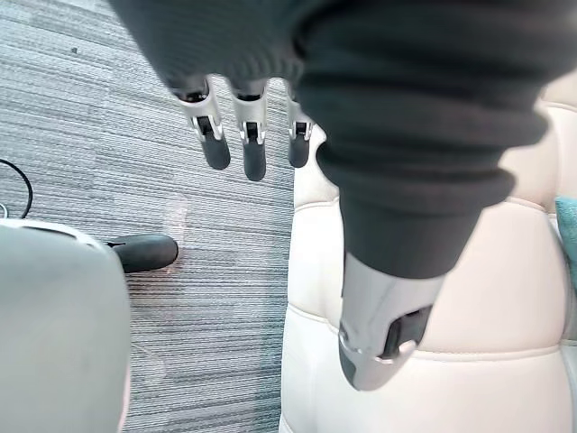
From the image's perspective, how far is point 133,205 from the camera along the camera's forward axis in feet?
1.802

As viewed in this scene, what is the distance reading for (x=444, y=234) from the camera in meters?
0.066

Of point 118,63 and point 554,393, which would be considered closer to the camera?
point 554,393

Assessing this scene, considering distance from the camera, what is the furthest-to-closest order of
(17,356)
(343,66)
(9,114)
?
(9,114) → (17,356) → (343,66)

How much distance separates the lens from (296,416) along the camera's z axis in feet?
1.499

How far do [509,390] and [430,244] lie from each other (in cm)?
34.2

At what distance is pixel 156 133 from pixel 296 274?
1.369 feet

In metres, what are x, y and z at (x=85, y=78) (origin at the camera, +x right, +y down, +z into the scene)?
(-0.416, -0.286, 0.541)

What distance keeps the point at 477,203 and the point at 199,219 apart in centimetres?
58.7

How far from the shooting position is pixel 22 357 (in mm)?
152

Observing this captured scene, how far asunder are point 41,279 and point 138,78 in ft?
1.808

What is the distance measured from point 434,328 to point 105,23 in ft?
2.626

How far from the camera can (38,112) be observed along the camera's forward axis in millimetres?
506

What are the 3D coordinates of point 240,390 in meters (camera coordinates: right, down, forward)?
(-0.118, 0.355, 0.582)

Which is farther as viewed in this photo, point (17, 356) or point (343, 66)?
point (17, 356)

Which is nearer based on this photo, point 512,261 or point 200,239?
point 512,261

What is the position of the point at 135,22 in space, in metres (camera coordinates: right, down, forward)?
(-0.037, -0.047, 0.064)

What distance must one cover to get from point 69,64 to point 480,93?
2.418 ft

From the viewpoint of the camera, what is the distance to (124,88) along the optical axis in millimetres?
565

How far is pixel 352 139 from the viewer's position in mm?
63

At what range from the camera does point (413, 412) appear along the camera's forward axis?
0.273m

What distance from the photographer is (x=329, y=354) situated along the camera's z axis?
383 millimetres

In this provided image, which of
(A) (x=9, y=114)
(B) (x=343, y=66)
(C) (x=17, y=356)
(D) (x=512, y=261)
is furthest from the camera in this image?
(A) (x=9, y=114)
